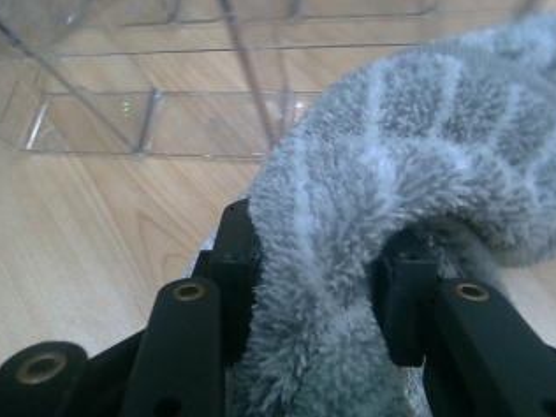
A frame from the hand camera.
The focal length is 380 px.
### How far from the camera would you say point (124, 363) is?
From where the picture was taken, point (124, 363) is about 2.6 in away.

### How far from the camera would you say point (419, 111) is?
From where the picture was taken, point (419, 111) is about 3.5 in away.

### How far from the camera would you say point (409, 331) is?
From where the picture was taken, point (409, 331) is about 3.1 in away.

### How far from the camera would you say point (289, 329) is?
From where the picture was taken, point (289, 329) is about 3.1 in away.

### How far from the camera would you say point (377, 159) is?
From where the picture was taken, point (377, 159) is about 3.4 in away.

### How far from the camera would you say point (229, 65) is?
From where the picture was taken, point (229, 65) is about 9.0 in away.

